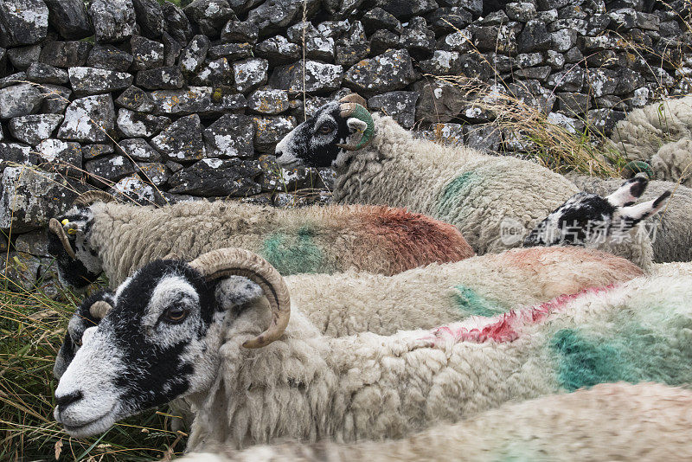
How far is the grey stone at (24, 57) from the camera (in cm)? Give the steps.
Opposite edges: (7, 53), (40, 53)
True span ≈ 30.4 cm
Apparent span = 40 - 7 = 33 px
Focal length ≈ 580 px
Distance = focal length × true span / apparent span = 580 × 30.4 / 33 = 534.3 cm
